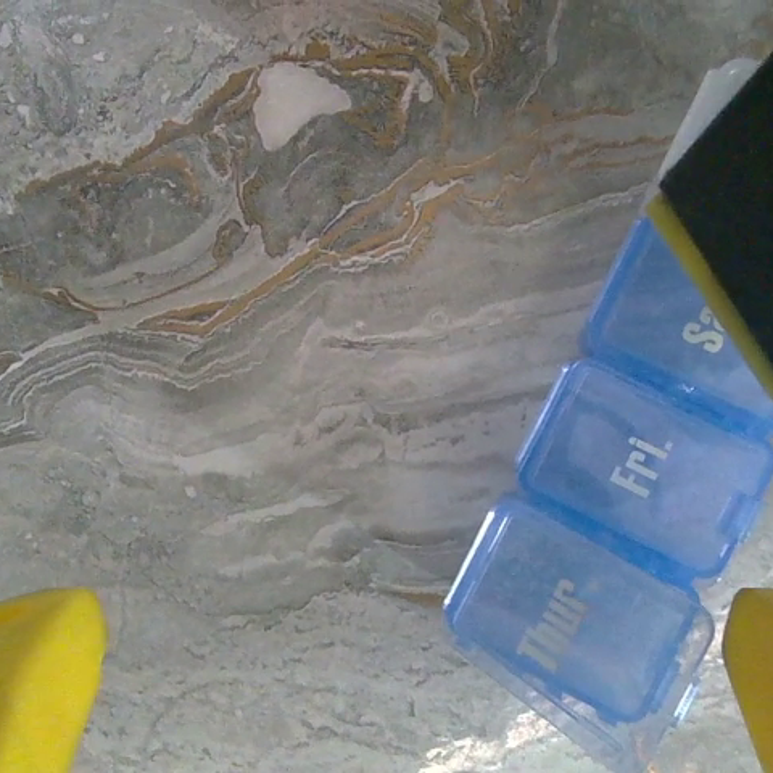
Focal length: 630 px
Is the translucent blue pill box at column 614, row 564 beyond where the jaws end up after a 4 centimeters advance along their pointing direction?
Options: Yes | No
No
